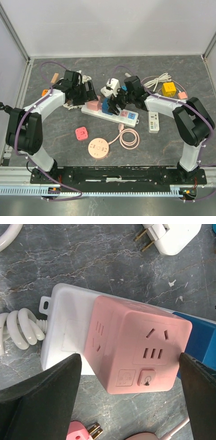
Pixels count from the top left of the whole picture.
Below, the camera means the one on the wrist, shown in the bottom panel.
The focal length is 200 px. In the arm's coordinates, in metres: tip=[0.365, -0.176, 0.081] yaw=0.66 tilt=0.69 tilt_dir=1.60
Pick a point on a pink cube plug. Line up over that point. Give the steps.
Pink cube plug: at (136, 343)
Going straight down, the gripper lands at: (129, 356)
Error right in the image ≈ -0.003 m
Error up in the image ≈ 0.019 m
Image right, in the arm's axes = (cos(yaw), sin(yaw)) = (cos(0.66), sin(0.66)) = (0.790, 0.613)
Image up, in the arm's axes = (-sin(yaw), cos(yaw)) = (-0.613, 0.790)
Move = error right × image right + error up × image up = -0.003 × (0.790, 0.613) + 0.019 × (-0.613, 0.790) = (-0.014, 0.013) m
Goal = tip + move = (0.365, -0.176) + (-0.014, 0.013) = (0.351, -0.163) m
Length of the move = √((-0.014)² + 0.013²) = 0.019 m
Lined up before the move (within 0.02 m)? 0.019 < 0.02, so yes
